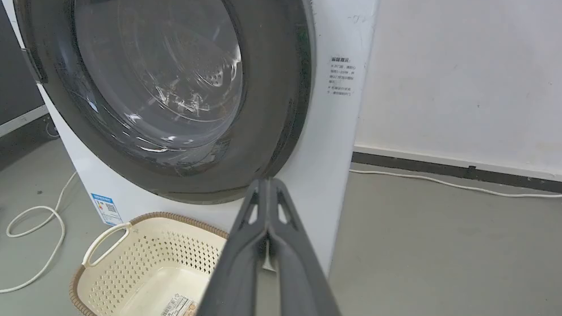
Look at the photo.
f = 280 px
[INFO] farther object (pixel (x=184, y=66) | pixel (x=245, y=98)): pixel (x=184, y=66)
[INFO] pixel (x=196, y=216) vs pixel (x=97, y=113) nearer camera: pixel (x=97, y=113)
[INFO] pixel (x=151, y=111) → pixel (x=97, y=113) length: 9 centimetres
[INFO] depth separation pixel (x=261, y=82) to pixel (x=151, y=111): 16 centimetres
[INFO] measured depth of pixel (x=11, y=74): 95 centimetres
